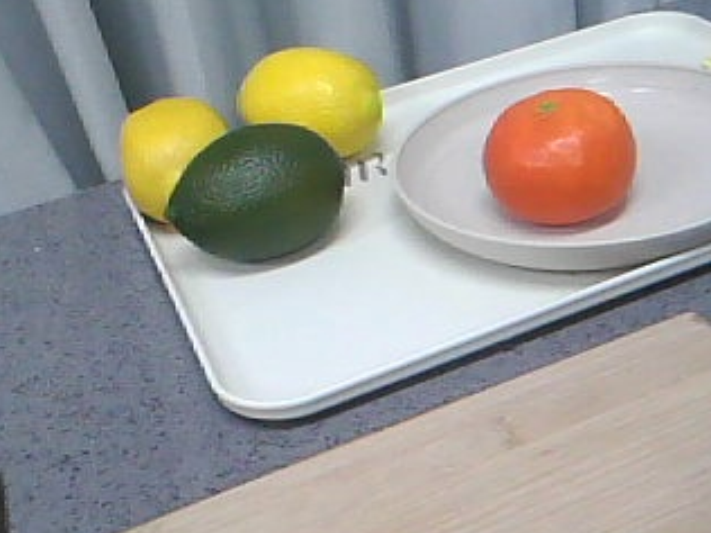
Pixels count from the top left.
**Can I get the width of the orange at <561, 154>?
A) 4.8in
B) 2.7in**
B) 2.7in

